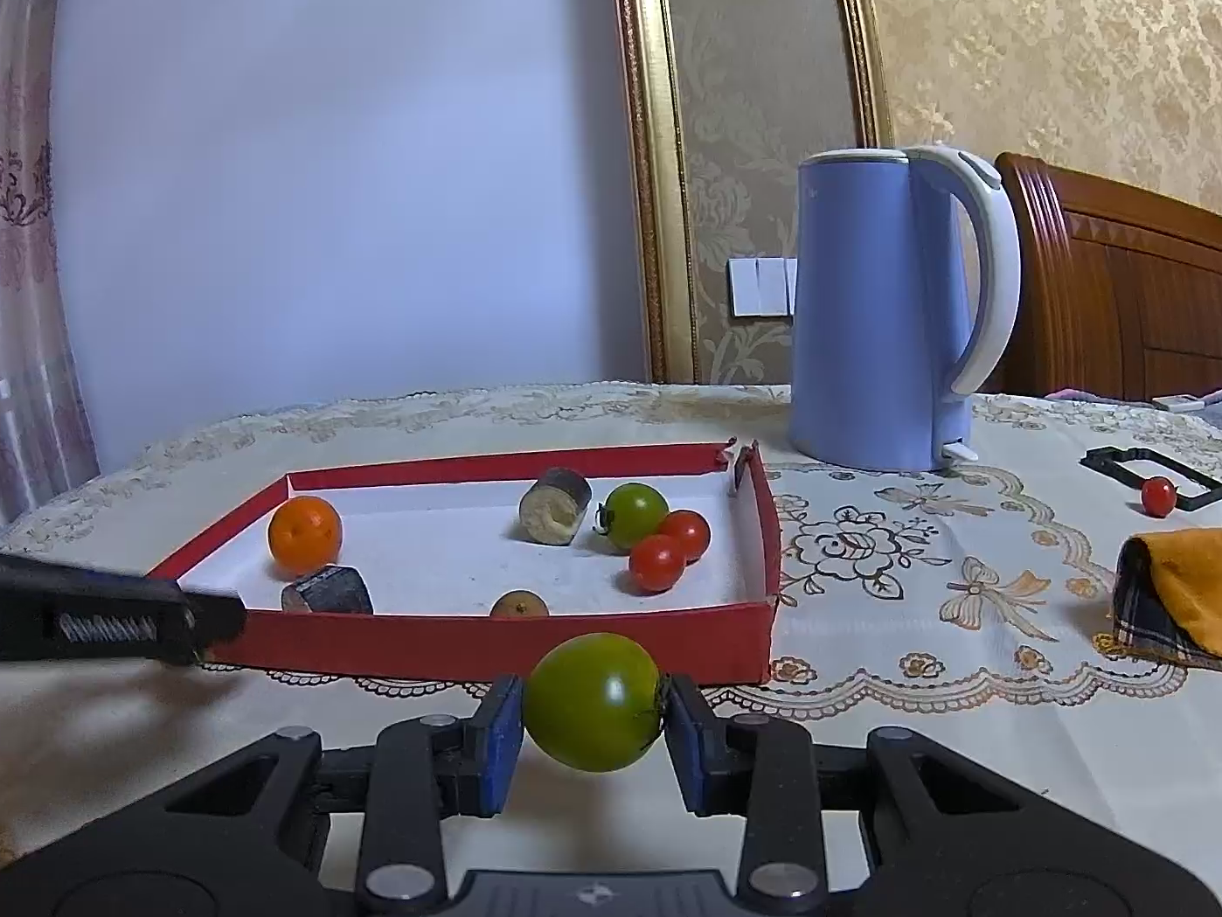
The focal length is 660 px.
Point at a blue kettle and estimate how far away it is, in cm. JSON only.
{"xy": [889, 358], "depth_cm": 41.1}
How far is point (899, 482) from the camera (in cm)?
41.8
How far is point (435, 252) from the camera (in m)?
1.018
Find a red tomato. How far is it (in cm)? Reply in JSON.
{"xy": [656, 559], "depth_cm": 30.2}
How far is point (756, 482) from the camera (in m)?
0.355
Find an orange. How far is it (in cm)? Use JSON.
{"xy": [306, 528], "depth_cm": 34.0}
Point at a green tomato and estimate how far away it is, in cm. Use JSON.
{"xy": [588, 698], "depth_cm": 13.1}
